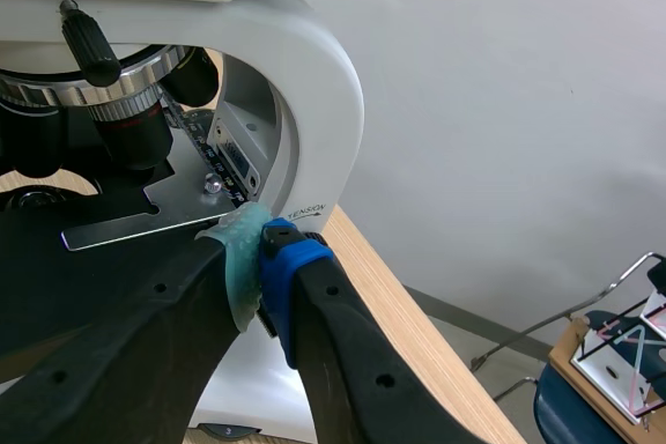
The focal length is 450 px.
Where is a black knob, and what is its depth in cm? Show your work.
Location: (94, 56)
Opposite edges: (63, 1), (110, 85)
Size in the image = √((110 − 63)² + (85 − 1)²) = 96 px
Actual size ≈ 2.4 cm
Depth = focal length × actual size / size in the image = 450 × 2.4 / 96 = 11.2 cm
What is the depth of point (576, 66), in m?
0.920
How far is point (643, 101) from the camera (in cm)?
95.8
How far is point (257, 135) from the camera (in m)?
0.228
